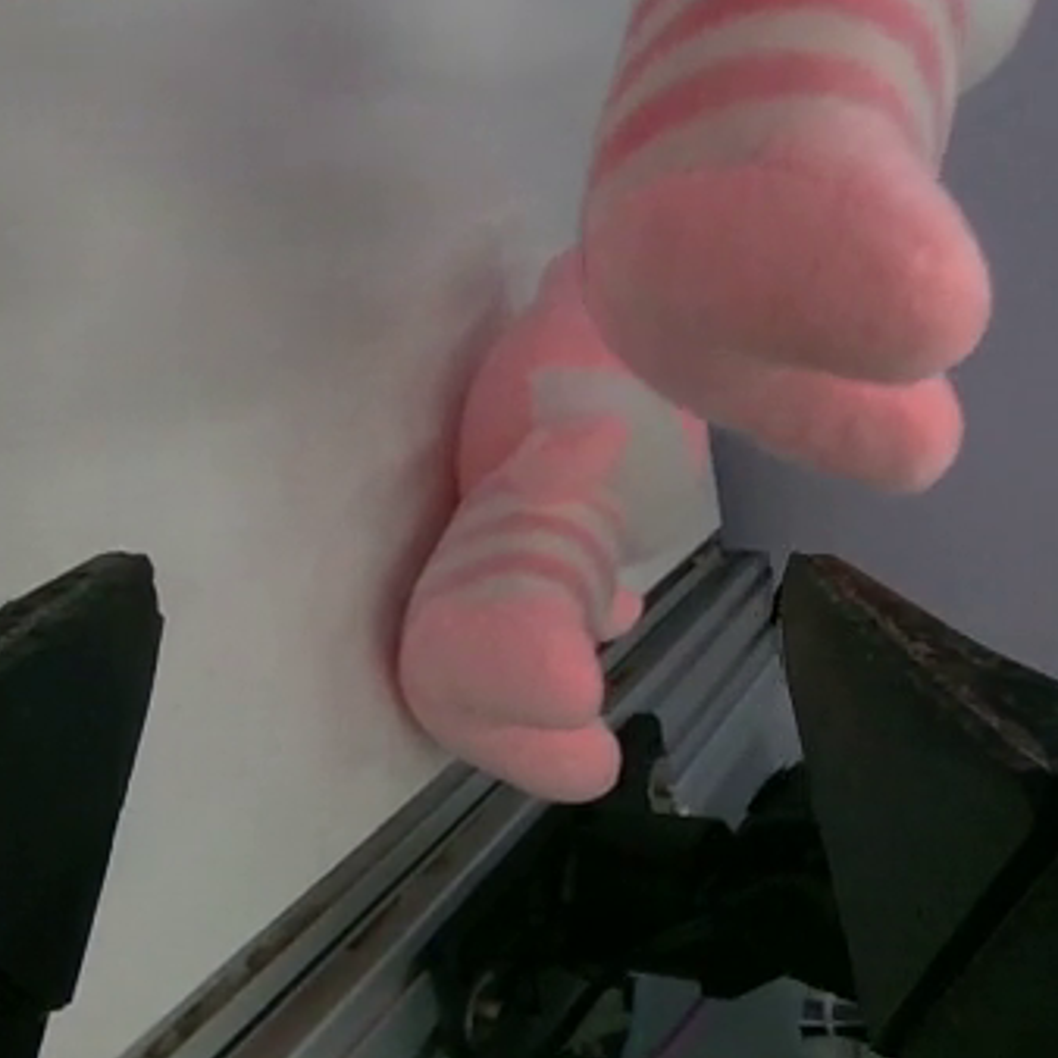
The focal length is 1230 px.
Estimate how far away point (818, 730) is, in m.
0.136
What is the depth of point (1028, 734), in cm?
8.8
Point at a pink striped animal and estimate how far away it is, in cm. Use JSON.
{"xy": [574, 458], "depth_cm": 40.7}
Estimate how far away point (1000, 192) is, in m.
0.665
